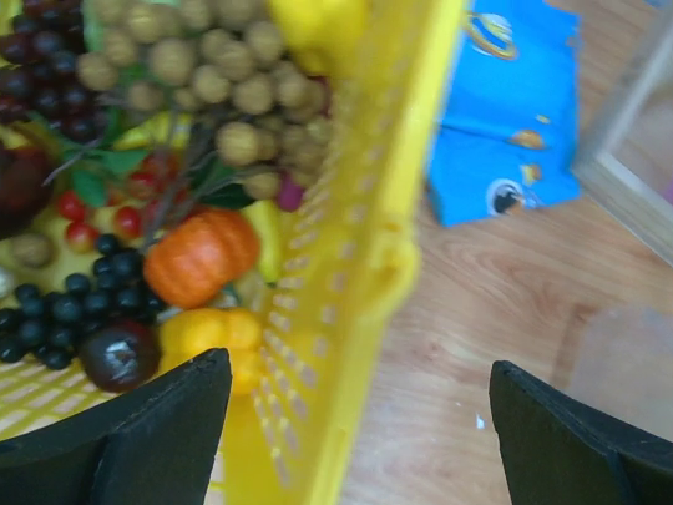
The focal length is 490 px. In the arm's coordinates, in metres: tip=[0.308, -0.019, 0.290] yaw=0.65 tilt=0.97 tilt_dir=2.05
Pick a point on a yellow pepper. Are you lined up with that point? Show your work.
Yellow pepper: pixel (191, 333)
Where the gripper would land if lowered straight down: (331, 358)
Error right in the image ≈ -0.071 m
Error up in the image ≈ 0.010 m
Image right, in the arm's axes = (cos(yaw), sin(yaw)) = (cos(0.65), sin(0.65)) = (0.796, 0.605)
Image up, in the arm's axes = (-sin(yaw), cos(yaw)) = (-0.605, 0.796)
Move = error right × image right + error up × image up = -0.071 × (0.796, 0.605) + 0.010 × (-0.605, 0.796) = (-0.063, -0.035) m
New position = tip + move = (0.308, -0.019) + (-0.063, -0.035) = (0.245, -0.054) m
Length of the move = √((-0.063)² + (-0.035)²) = 0.072 m
Lined up (within 0.02 m)? 0.072 ≥ 0.02, so no
